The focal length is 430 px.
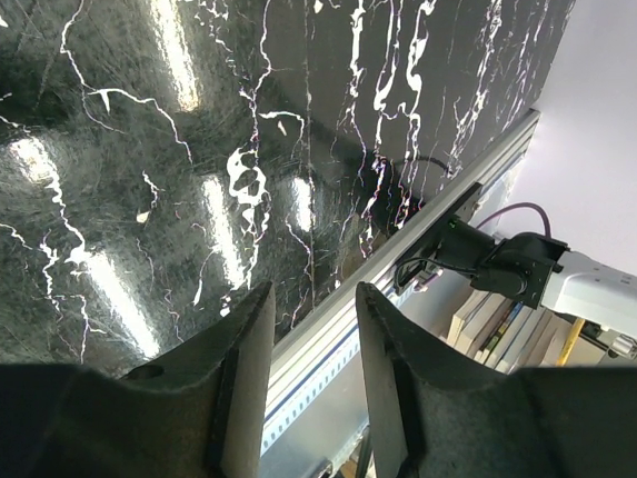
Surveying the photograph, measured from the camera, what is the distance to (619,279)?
1.495 feet

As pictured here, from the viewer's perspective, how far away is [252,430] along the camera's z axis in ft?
0.334

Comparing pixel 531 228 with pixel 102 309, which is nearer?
pixel 102 309

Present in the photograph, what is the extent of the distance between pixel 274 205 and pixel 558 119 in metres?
0.617

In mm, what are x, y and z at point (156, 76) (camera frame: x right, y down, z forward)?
(-65, -65, 172)

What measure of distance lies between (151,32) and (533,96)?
613 mm

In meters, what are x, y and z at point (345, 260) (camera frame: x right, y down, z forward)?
(0.025, 0.020, 0.398)

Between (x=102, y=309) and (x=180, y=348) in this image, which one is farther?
(x=102, y=309)

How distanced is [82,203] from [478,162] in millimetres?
521

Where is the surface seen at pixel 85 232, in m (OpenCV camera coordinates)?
(-0.098, -0.003, 0.182)

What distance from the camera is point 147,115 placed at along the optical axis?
0.177 metres

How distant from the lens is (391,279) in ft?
1.719

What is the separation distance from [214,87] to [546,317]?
889 millimetres

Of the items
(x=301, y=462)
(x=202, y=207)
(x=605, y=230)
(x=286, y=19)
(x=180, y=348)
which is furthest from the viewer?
(x=605, y=230)

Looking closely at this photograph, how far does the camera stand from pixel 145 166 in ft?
0.617

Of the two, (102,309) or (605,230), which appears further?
(605,230)

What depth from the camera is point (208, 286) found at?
263mm

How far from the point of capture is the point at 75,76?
14.9 cm

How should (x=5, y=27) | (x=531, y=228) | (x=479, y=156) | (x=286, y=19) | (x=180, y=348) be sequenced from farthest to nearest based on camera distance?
(x=531, y=228) > (x=479, y=156) > (x=286, y=19) > (x=5, y=27) > (x=180, y=348)

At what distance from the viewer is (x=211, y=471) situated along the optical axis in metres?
0.068

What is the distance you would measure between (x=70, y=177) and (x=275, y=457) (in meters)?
0.449

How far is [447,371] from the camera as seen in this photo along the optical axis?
7.3cm

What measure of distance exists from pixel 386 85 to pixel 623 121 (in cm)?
52.4
